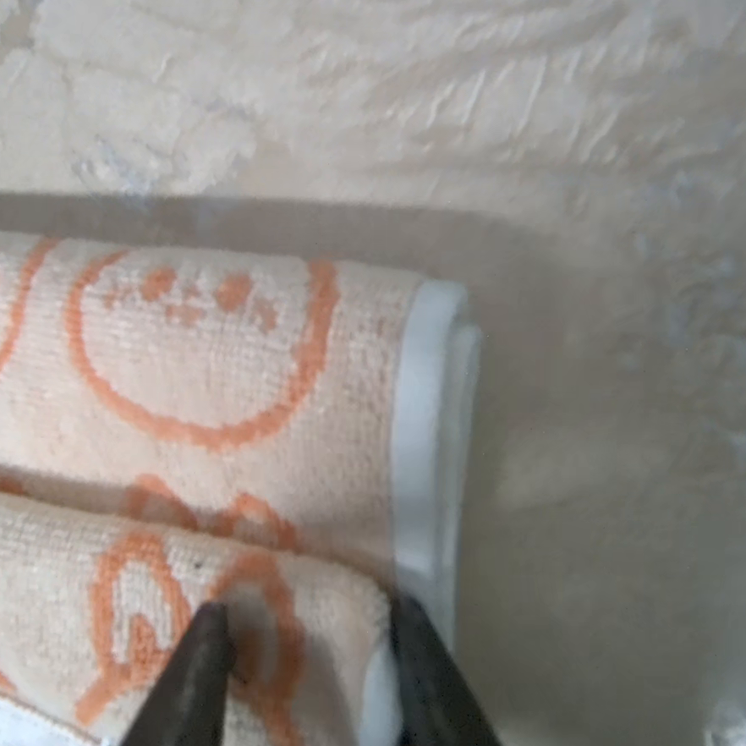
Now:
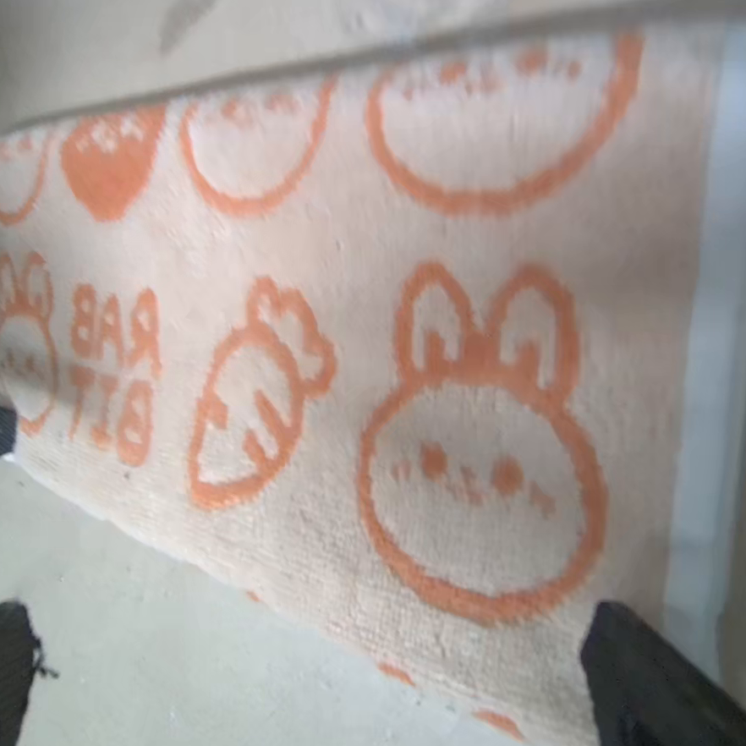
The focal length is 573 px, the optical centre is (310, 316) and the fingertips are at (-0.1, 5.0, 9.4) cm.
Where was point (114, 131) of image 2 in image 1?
out of view
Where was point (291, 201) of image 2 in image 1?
out of view
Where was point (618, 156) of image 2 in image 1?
[309, 427]
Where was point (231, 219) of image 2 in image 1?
out of view
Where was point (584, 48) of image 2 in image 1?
[282, 293]
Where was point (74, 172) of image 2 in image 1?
out of view
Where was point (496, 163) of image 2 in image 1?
[198, 401]
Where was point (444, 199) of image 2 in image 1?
[153, 422]
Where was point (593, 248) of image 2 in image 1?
[300, 500]
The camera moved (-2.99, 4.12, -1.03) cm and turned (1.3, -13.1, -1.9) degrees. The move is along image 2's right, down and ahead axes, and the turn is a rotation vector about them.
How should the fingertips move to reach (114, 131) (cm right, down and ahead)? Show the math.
In image 1: out of view, so can't triangulate
Depth ≈ 17.5 cm
Right of the camera ≈ -6.0 cm
Down from the camera ≈ -5.3 cm
From the fingertips = (right, down, depth) - fingertips = (-6.0, -5.3, 17.5) - (-0.1, 5.0, 9.4) = (-5.9, -10.3, 8.1) cm
Would the fingertips close on that exact spot? no
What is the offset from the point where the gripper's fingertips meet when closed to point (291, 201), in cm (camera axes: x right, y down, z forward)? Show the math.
In image 1: out of view, so can't triangulate
Depth ≈ 13.7 cm
Right of the camera ≈ -0.5 cm
Down from the camera ≈ -2.6 cm
From the fingertips = (right, down, depth) - fingertips = (-0.5, -2.6, 13.7) - (-0.1, 5.0, 9.4) = (-0.4, -7.6, 4.3) cm
Would the fingertips close on that exact spot? no
